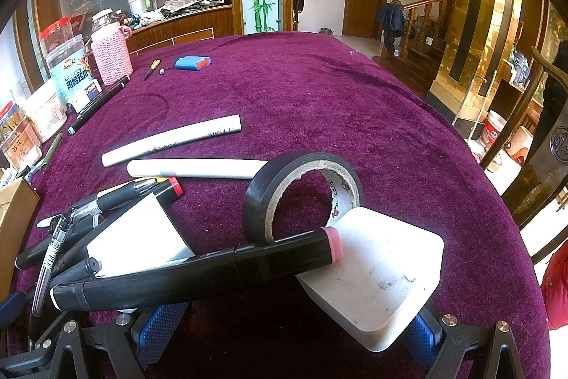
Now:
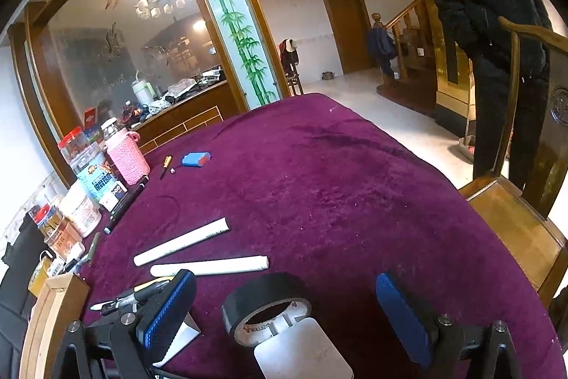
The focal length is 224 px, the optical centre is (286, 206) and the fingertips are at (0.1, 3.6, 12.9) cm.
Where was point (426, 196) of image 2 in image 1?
[457, 154]
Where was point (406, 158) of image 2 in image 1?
[434, 115]
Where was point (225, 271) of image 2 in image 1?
[234, 175]
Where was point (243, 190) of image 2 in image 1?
[255, 95]
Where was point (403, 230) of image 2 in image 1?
[439, 177]
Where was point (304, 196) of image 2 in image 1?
[333, 115]
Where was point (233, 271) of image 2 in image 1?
[247, 176]
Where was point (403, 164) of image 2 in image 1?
[432, 119]
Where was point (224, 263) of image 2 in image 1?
[234, 165]
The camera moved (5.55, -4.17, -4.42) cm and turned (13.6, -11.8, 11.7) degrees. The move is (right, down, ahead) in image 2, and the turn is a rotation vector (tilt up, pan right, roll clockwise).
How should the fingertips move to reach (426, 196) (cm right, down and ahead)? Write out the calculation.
In image 1: (457, 154)
Lens distortion: too large to triangulate
Estimated depth ≈ 19.2 cm
Right of the camera ≈ 14.0 cm
Down from the camera ≈ -0.9 cm
From the fingertips = (right, down, depth) - fingertips = (14.0, -0.9, 19.2) - (0.1, 3.6, 12.9) = (13.9, -4.5, 6.3) cm
Between the fingers? no
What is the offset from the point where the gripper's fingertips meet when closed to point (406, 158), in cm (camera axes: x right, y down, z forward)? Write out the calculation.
In image 1: (434, 115)
Lens distortion: too large to triangulate
Estimated depth ≈ 24.1 cm
Right of the camera ≈ 14.7 cm
Down from the camera ≈ -5.8 cm
From the fingertips = (right, down, depth) - fingertips = (14.7, -5.8, 24.1) - (0.1, 3.6, 12.9) = (14.6, -9.4, 11.2) cm
Between the fingers? no
